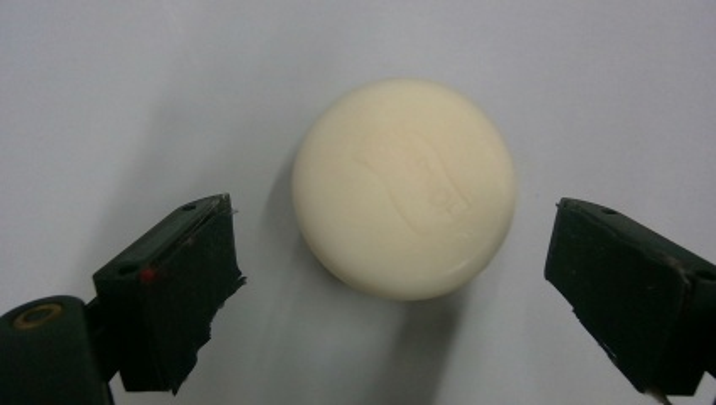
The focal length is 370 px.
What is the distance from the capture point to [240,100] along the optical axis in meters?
0.141

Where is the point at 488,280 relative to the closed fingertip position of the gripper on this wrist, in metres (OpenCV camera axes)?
(0.037, 0.022, 0.019)

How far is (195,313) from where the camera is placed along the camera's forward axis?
74 millimetres

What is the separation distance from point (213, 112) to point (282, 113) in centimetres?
2.7

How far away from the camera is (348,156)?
10.1 centimetres

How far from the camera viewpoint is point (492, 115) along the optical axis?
0.468 ft

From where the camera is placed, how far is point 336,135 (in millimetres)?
103

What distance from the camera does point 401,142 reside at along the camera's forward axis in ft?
0.331

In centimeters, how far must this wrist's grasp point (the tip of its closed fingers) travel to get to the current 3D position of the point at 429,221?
1.8

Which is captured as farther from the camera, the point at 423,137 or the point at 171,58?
the point at 171,58

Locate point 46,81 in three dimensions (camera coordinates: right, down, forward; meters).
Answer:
(-0.120, -0.047, 0.141)

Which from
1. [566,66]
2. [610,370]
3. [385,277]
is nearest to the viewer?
[385,277]

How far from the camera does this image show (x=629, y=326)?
0.069 m

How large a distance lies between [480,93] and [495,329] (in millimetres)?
89

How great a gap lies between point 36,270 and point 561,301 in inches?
7.36

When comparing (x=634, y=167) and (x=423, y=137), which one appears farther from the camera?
(x=634, y=167)

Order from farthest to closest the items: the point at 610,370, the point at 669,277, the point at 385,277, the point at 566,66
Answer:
the point at 566,66, the point at 610,370, the point at 385,277, the point at 669,277

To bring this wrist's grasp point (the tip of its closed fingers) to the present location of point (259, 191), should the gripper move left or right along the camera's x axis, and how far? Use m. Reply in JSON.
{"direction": "left", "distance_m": 0.046}

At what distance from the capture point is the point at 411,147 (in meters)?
0.101

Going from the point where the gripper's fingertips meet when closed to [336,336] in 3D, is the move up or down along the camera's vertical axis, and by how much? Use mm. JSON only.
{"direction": "down", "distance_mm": 40}

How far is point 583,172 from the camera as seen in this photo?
0.139m

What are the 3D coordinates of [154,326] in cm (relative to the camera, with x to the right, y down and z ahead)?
(-3.5, 2.2, 6.3)

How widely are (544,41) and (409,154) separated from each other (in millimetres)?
96

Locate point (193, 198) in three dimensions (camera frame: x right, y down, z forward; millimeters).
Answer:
(-60, -1, 134)

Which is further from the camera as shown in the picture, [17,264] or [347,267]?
[17,264]

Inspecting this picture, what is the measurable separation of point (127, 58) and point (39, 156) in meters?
0.049

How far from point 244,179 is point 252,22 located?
2.60 inches
